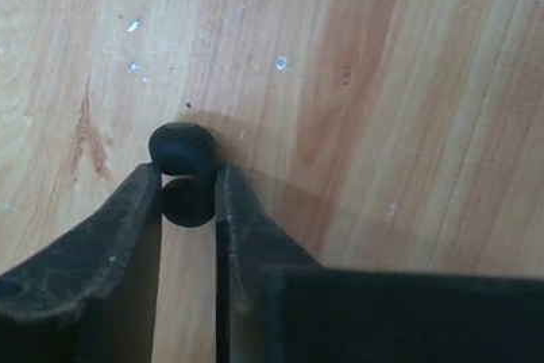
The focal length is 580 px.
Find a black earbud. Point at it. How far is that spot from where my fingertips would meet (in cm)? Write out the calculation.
Where the fingertips would meet: pixel (181, 183), depth ≈ 14.9 cm
Black earbud: pixel (184, 147), depth ≈ 14.6 cm
Forward = object depth − fingertip depth = 14.6 − 14.9 = -0.3 cm
Right of the fingertips ≈ 0.1 cm
Down from the fingertips ≈ -0.9 cm
Straight-line distance = √(forward² + right² + down²) = √((-0.3)² + 0.1² + (-0.9)²) = 1.0 cm
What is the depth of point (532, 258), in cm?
13.3
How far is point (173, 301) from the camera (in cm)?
16.9
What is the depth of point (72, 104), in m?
0.16
